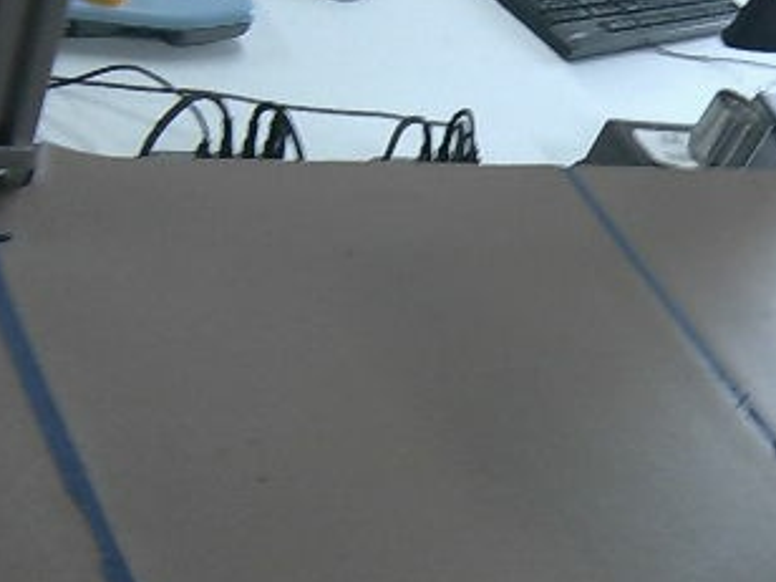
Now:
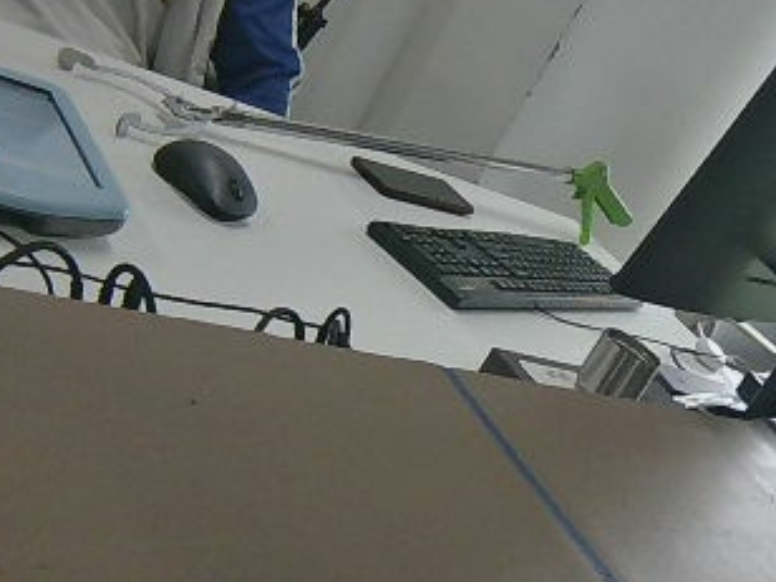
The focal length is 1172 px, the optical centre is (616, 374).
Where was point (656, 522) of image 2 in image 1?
[765, 308]
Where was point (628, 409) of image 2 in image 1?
[739, 182]
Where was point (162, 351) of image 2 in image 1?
[315, 204]
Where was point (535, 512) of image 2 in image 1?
[654, 316]
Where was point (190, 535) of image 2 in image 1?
[364, 391]
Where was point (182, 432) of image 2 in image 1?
[344, 286]
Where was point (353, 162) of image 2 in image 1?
out of view
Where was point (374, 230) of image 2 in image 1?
out of view
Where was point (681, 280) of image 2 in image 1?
out of view
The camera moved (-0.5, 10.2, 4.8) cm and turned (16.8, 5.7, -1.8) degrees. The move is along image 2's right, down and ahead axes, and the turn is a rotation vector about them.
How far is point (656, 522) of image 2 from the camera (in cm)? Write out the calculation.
Same point in image 1: (765, 308)
Lens distortion: small
Corrected for the turn = (765, 308) rotated by (-16.8, -5.7, 1.8) degrees = (646, 659)
Disparity in y = 659 − 522 = 137 px
Pixels from centre = 659 − 374 = 285 px
Depth = (focal length × move down − pixels from centre × move ahead) ÷ disparity = (1172 × 10.2 − 285 × 4.8) ÷ 137 = (11954.4 − 1368) ÷ 137 = 10586.4 ÷ 137 = 77.3 cm
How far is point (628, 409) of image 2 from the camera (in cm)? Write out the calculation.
Same point in image 1: (739, 182)
Lens distortion: small
Corrected for the turn = (739, 182) rotated by (-16.8, -5.7, 1.8) degrees = (621, 531)
Disparity in y = 531 − 409 = 122 px
Pixels from centre = 531 − 374 = 157 px
Depth = (focal length × move down − pixels from centre × move ahead) ÷ disparity = (1172 × 10.2 − 157 × 4.8) ÷ 122 = (11954.4 − 753.6) ÷ 122 = 11200.8 ÷ 122 = 91.8 cm
